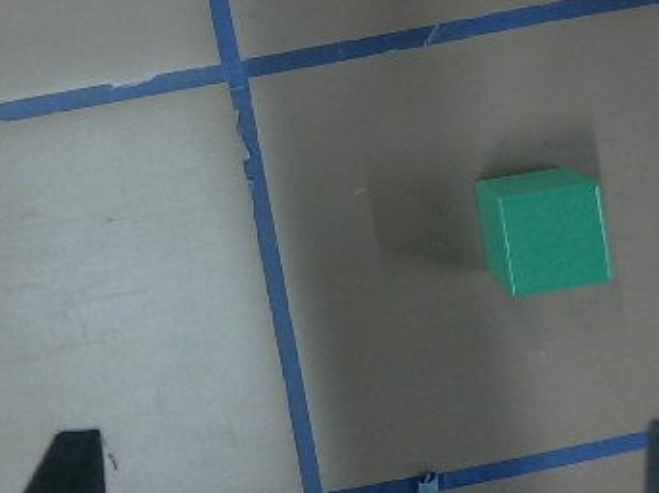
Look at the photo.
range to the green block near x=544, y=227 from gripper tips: 277 millimetres
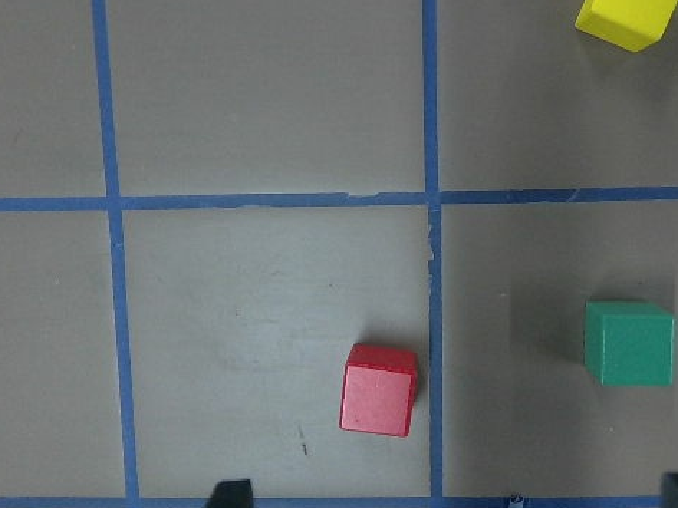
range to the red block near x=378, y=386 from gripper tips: 303 millimetres
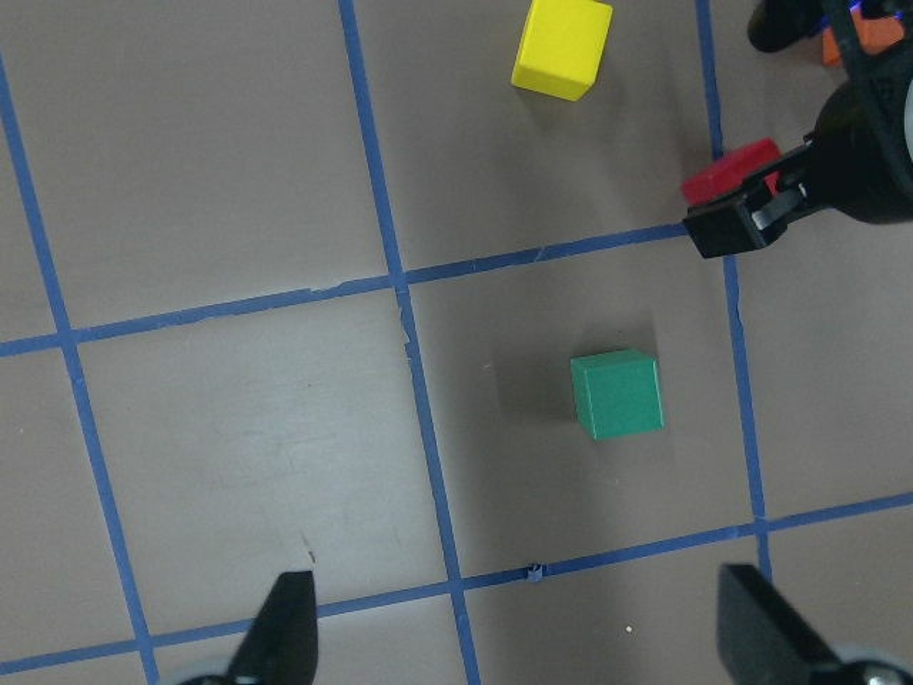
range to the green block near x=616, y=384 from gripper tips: 296 millimetres
